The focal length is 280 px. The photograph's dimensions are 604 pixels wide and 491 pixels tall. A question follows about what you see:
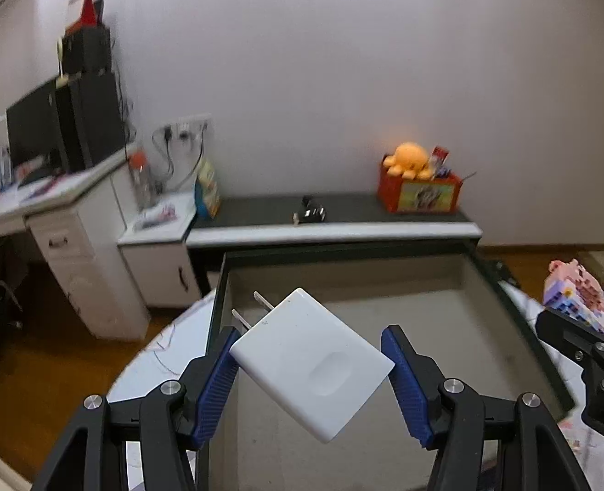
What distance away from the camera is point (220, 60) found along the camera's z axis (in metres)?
0.937

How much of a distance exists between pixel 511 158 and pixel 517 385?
151.7cm

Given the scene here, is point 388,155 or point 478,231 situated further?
point 388,155

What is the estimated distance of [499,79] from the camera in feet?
3.139

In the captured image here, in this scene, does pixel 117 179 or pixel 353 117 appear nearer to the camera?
pixel 117 179

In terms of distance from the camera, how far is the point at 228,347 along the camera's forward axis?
9.7 cm

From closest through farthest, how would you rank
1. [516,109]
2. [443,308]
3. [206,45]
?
[443,308] → [206,45] → [516,109]

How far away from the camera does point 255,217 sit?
43.59 inches

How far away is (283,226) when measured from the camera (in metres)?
1.044

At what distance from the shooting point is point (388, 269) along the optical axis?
1.000ft

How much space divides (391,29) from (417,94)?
1.042ft

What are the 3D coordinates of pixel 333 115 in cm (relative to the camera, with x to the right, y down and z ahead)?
(12.8, -54.6, 110.0)

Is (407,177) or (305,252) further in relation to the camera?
(407,177)

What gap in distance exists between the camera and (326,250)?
293 millimetres

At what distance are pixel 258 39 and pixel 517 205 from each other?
165.5 centimetres

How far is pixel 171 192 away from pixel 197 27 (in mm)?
772

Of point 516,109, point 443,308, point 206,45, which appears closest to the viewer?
point 443,308

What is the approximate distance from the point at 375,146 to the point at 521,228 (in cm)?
118.7

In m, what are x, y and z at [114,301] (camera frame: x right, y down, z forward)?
(-0.741, 0.213, 0.924)

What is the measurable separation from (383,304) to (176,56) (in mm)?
1215

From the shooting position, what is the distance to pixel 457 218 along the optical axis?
1.097 m

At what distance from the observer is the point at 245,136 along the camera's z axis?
44.57 inches

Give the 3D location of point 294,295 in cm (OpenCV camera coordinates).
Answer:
(-0.3, 1.9, 10.5)
